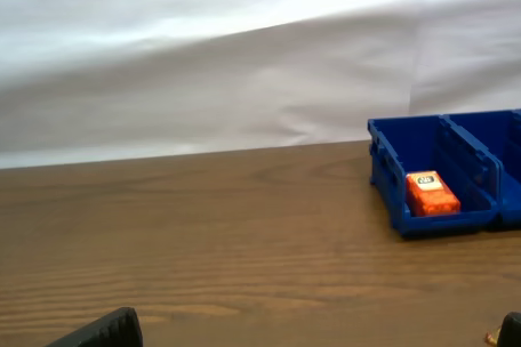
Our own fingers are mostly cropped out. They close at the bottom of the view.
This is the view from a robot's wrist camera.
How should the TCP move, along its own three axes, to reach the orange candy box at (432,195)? It's 107 mm right, 98 mm down and 284 mm forward.
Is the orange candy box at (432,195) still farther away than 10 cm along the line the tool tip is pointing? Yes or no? Yes
